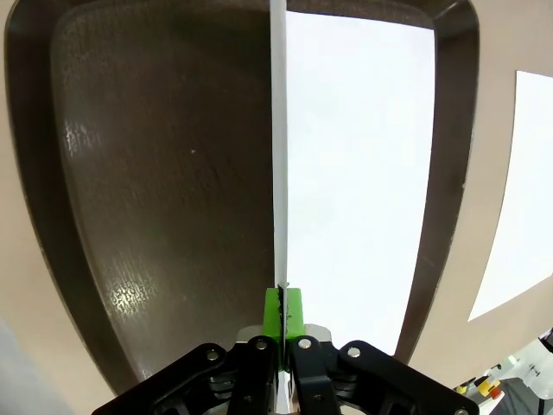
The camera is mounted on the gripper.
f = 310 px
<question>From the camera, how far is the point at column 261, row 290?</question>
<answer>226 mm.</answer>
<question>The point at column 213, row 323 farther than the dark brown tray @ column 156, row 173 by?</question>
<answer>55 mm.</answer>
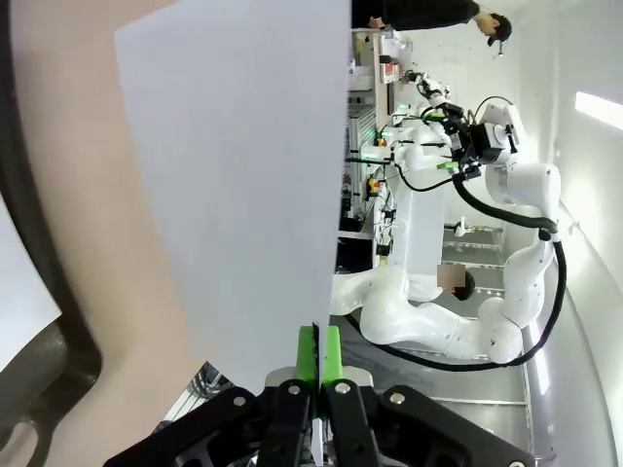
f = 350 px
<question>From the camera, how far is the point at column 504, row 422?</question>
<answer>3192 mm.</answer>
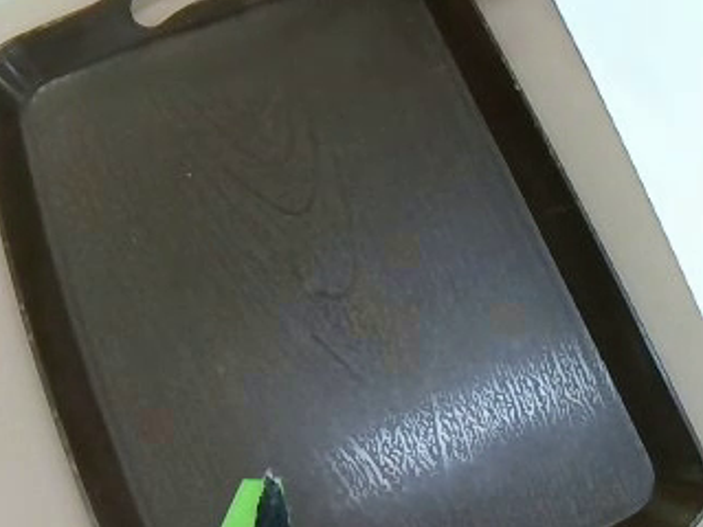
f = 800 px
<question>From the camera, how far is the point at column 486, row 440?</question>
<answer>390 mm.</answer>
